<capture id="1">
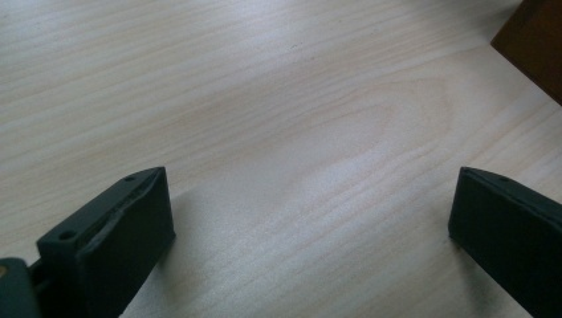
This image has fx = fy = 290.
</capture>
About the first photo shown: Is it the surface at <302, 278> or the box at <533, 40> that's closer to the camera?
the surface at <302, 278>
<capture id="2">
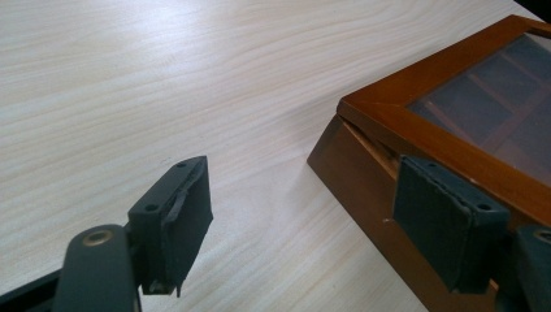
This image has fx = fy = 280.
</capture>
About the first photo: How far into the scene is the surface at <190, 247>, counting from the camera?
roughly 0.094 m
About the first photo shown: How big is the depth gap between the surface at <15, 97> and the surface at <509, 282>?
roughly 0.054 m
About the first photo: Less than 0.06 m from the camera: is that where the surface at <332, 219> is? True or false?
false
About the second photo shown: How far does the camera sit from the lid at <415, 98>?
roughly 0.164 m
